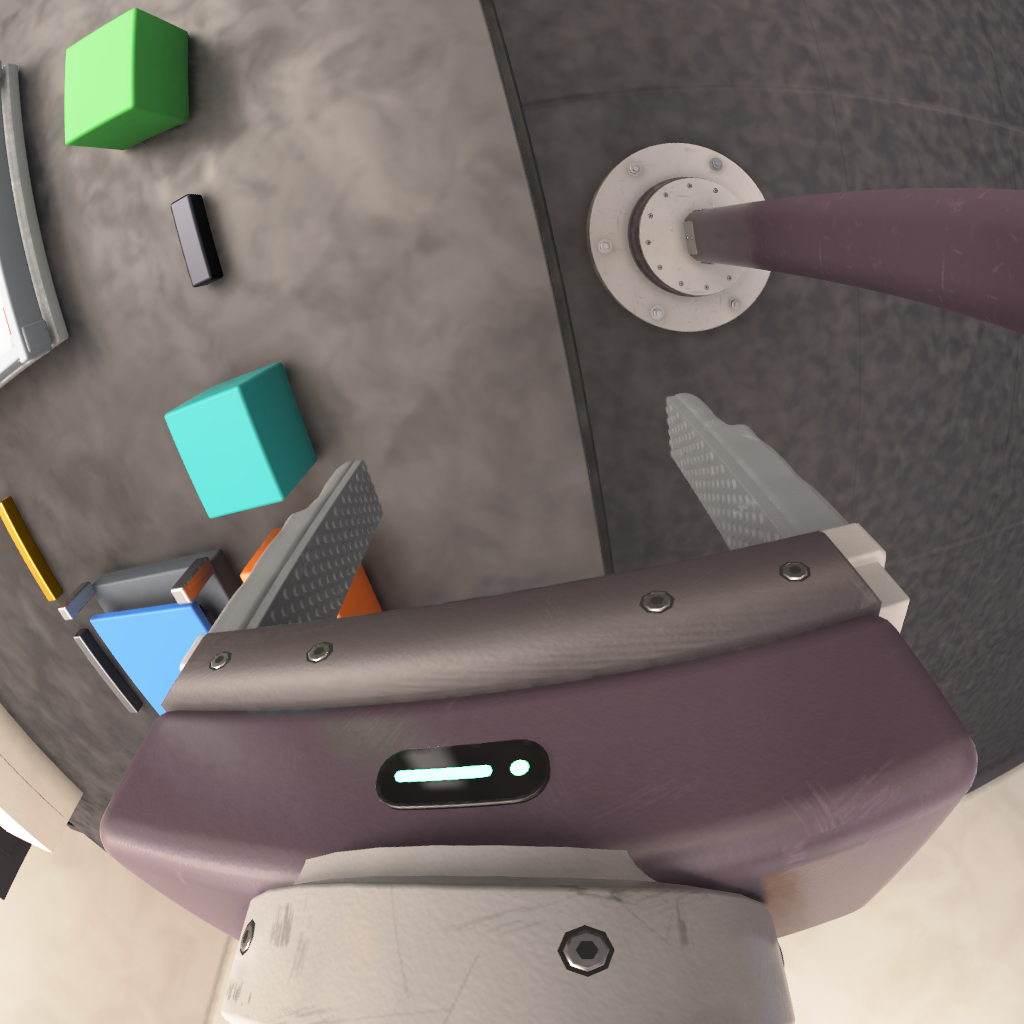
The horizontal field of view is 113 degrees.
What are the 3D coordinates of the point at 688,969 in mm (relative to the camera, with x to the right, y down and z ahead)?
(13, 34, 27)

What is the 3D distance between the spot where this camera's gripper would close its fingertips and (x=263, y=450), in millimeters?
123

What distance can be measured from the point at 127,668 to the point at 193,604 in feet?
0.40

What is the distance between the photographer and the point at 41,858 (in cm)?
124.8

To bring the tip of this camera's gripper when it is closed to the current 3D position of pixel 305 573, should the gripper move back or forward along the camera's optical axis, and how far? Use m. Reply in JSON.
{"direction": "back", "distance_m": 0.056}

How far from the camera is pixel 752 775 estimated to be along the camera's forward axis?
4.1cm

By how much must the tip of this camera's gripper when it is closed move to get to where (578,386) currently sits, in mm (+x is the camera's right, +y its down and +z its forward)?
(37, -55, 115)

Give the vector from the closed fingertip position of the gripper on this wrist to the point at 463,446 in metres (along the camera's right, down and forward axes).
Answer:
(-0.028, -0.015, 0.087)

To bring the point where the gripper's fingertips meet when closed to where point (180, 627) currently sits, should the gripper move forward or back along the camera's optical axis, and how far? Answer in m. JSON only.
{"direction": "forward", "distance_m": 0.102}

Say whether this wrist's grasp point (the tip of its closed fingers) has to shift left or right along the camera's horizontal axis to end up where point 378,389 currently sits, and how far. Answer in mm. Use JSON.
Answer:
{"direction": "left", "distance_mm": 71}

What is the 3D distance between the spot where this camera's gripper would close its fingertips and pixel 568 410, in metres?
0.09

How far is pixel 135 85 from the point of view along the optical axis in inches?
5.21

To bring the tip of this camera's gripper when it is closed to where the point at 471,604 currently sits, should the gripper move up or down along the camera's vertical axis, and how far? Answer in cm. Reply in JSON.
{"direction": "down", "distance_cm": 3.4}

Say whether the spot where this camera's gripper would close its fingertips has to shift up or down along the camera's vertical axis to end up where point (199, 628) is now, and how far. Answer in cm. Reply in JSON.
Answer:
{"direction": "down", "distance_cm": 9.5}

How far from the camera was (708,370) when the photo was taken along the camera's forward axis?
96.9 cm

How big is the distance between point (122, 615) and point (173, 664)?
0.168 ft

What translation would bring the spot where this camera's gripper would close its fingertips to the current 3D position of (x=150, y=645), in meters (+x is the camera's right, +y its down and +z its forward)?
(-0.258, 0.115, 0.113)

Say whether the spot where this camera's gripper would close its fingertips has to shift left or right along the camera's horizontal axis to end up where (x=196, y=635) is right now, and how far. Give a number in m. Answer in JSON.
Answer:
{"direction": "left", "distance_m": 0.208}

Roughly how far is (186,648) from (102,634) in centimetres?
8.7

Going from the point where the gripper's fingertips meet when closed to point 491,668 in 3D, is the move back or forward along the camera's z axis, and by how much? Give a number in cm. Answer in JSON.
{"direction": "back", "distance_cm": 12.1}
